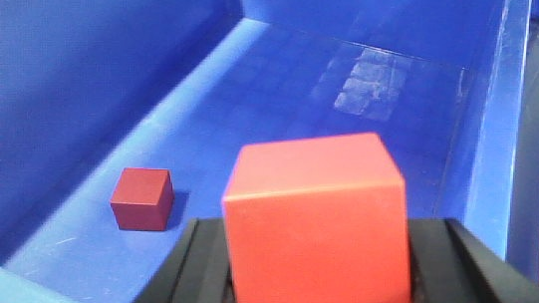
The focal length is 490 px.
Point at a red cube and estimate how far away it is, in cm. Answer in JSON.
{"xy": [142, 197], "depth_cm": 37.5}
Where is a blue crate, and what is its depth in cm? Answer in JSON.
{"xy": [222, 23], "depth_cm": 60.9}
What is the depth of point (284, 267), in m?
0.09
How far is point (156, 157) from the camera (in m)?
0.45
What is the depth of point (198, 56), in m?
0.56
